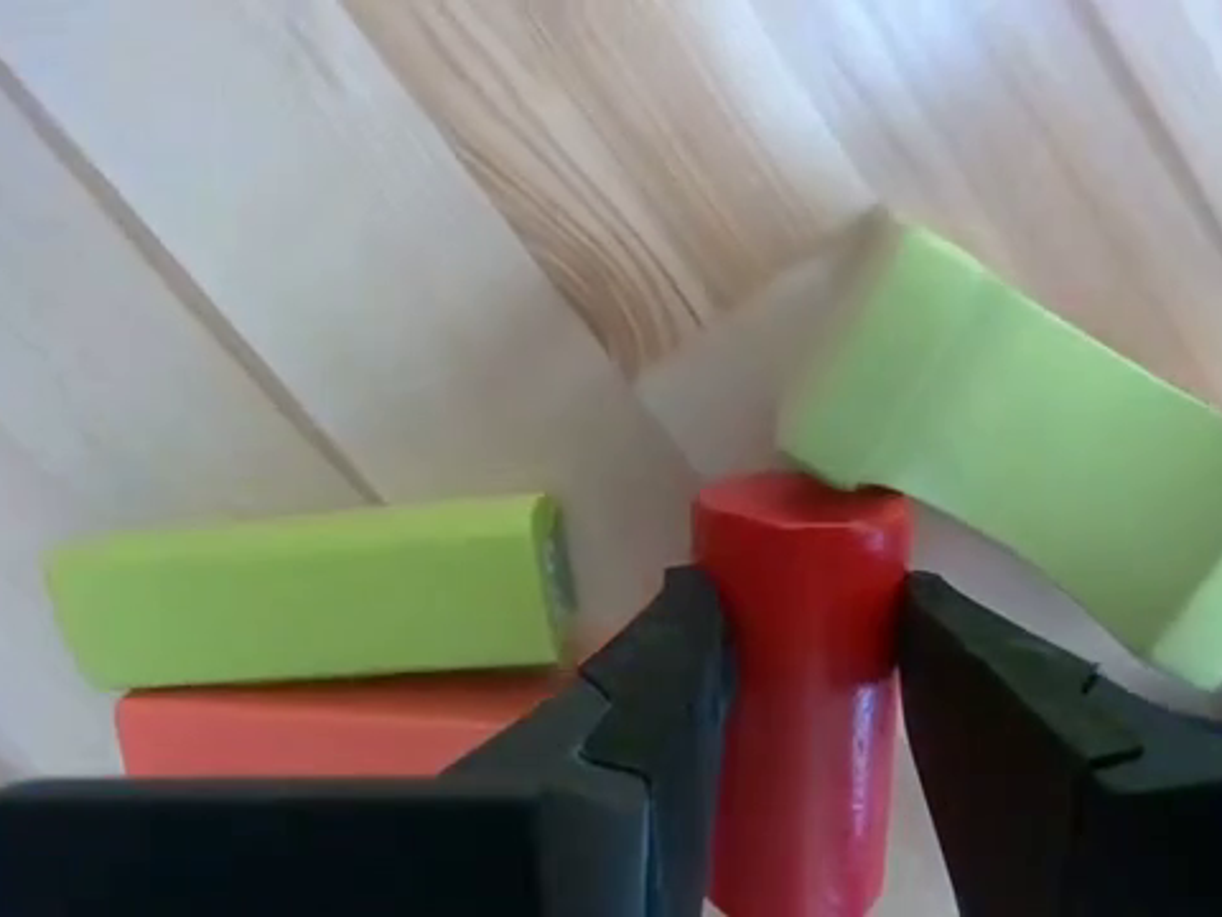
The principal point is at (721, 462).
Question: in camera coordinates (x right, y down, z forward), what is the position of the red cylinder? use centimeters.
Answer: (0.7, 0.9, 9.1)

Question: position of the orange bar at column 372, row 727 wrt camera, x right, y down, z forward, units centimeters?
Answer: (-5.0, 3.6, 11.3)

